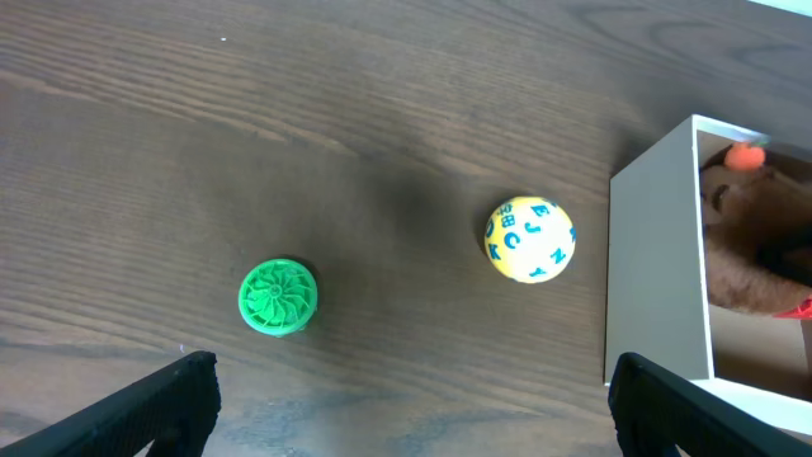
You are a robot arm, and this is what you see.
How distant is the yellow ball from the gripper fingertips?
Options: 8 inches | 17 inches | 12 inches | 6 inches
8 inches
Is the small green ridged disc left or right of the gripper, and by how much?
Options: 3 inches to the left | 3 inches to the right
3 inches to the left
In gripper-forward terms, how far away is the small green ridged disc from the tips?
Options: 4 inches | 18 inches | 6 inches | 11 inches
6 inches
